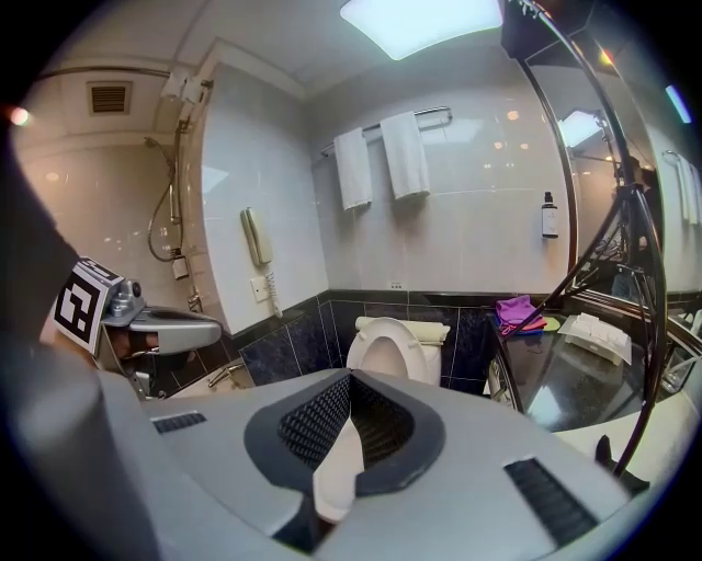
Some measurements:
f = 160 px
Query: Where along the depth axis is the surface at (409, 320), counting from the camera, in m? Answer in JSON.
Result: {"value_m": 0.775}
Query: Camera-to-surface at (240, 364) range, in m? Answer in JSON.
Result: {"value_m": 0.563}
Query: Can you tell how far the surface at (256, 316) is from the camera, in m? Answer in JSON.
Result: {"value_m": 0.588}
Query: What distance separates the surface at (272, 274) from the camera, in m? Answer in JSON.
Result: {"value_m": 0.609}
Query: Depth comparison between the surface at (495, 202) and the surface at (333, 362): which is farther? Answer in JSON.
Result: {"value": "surface at (333, 362)"}
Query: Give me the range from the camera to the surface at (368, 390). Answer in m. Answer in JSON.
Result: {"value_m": 0.086}
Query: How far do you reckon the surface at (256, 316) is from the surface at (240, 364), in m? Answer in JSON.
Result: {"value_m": 0.217}
